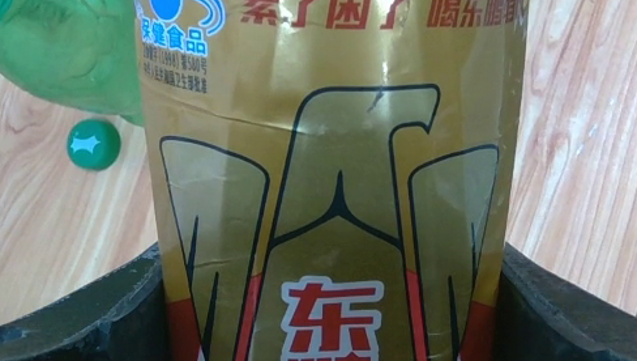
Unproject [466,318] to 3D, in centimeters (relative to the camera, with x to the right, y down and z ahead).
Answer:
(2.5, 2.3, 9.5)

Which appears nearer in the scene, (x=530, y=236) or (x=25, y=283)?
(x=530, y=236)

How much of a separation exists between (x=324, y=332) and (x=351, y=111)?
0.035 m

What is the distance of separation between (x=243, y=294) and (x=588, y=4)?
25.2 centimetres

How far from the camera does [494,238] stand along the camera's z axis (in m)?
0.100

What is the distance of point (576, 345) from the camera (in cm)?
7.4

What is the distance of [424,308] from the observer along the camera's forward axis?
9.0cm

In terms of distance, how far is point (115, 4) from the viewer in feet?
0.756

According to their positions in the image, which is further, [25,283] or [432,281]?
[25,283]

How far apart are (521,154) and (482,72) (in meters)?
0.201

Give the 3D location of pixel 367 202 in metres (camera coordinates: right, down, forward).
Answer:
(0.007, 0.003, 0.084)

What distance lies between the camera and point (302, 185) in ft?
0.271

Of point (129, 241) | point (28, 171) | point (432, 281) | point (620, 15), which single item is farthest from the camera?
point (28, 171)

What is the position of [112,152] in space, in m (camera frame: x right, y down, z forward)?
(-0.120, -0.017, 0.335)

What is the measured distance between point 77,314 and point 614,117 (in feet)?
0.835

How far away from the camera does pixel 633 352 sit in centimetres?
6.8

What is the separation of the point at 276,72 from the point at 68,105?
0.660ft

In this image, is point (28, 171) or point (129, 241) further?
point (28, 171)

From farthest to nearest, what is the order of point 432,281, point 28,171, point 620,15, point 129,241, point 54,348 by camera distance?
point 28,171
point 129,241
point 620,15
point 432,281
point 54,348

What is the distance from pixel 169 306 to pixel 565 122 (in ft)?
0.749

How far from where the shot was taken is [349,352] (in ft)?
0.294

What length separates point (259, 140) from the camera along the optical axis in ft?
0.268

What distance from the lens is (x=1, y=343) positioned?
7.0cm
